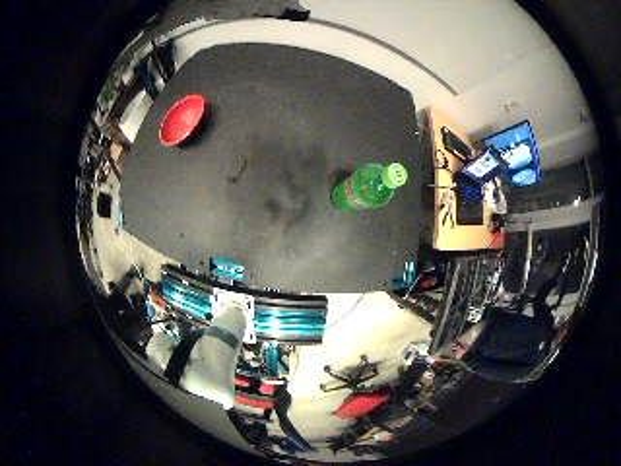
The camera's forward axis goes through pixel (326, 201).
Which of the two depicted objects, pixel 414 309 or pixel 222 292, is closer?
pixel 222 292

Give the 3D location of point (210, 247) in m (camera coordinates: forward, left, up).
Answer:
(0.288, 0.305, -0.127)

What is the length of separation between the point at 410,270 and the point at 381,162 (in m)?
0.391

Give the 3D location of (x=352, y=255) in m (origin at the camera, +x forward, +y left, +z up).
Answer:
(0.385, -0.055, -0.160)

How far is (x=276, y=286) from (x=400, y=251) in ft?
1.244

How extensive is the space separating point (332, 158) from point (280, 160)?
0.493 ft

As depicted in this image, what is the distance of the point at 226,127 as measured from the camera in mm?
352

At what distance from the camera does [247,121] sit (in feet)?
1.228

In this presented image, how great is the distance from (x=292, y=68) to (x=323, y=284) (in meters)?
0.779

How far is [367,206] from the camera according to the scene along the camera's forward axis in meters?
0.245

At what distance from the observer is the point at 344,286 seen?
0.363 metres

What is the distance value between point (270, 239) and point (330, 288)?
20.3cm

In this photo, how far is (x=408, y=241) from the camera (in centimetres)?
44.3

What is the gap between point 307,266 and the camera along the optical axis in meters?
0.349

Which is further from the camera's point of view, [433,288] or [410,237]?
[433,288]

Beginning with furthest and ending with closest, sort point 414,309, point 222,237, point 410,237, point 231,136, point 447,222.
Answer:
1. point 414,309
2. point 447,222
3. point 410,237
4. point 231,136
5. point 222,237

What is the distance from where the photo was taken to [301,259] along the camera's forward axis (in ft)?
1.145

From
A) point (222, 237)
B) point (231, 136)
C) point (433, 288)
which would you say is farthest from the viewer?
point (433, 288)

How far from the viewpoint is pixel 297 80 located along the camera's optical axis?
461 millimetres

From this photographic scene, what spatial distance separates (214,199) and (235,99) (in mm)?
335

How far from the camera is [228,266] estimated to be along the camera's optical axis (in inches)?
11.64

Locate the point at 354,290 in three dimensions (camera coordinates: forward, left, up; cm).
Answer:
(36.7, -6.2, -26.2)

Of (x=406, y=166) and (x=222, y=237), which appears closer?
(x=222, y=237)
